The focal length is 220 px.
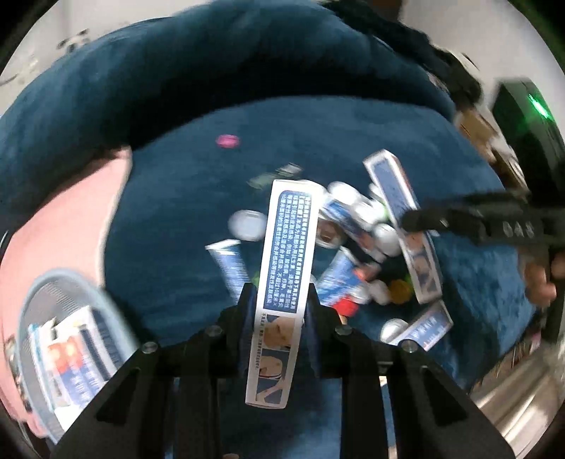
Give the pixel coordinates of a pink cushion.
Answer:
(67, 219)

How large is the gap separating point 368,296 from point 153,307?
0.842ft

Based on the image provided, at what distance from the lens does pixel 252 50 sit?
1.052ft

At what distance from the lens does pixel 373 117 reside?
18.56 inches

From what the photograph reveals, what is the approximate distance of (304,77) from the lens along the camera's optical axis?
427 mm

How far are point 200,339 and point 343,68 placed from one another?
1.979ft

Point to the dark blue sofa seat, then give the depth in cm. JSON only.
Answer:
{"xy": [177, 198], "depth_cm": 31.0}

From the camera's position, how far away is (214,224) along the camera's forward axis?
11.20 inches

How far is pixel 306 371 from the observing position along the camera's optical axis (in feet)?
0.660

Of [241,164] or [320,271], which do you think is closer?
[320,271]

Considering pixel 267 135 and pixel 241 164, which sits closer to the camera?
pixel 241 164

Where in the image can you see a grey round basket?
[42, 311]

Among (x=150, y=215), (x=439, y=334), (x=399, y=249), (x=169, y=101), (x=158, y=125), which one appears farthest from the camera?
(x=158, y=125)

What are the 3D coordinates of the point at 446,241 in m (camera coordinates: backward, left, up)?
(-0.277, -0.264, -0.010)

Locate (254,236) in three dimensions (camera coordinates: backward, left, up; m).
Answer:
(-0.268, 0.034, -0.002)

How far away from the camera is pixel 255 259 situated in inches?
10.15

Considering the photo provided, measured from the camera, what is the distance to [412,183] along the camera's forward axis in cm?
35.2

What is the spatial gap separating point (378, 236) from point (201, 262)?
0.226 m

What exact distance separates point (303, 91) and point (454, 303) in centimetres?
56.6

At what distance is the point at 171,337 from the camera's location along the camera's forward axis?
207 mm

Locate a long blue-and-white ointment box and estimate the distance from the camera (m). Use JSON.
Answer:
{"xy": [283, 268], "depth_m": 0.116}
